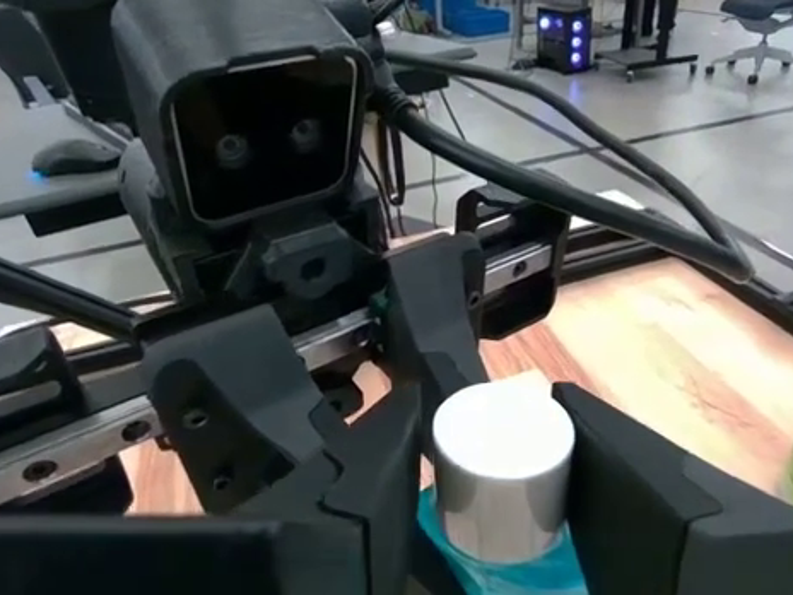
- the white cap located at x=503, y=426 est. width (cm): 2.1
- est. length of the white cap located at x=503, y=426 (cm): 3.0
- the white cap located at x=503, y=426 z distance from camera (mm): 92
